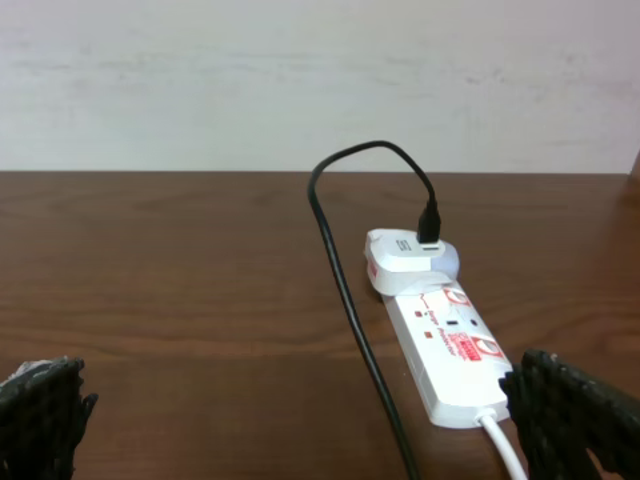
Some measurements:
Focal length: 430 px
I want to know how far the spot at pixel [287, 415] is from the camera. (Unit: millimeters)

Roughly 276 millimeters

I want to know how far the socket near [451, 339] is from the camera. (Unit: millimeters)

Roughly 316 millimeters

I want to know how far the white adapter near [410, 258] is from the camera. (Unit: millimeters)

Roughly 346 millimeters

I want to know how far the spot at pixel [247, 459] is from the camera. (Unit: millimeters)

Roughly 248 millimeters

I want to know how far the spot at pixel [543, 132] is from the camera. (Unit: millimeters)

Roughly 644 millimeters

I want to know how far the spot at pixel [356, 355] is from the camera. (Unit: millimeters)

Roughly 326 millimeters

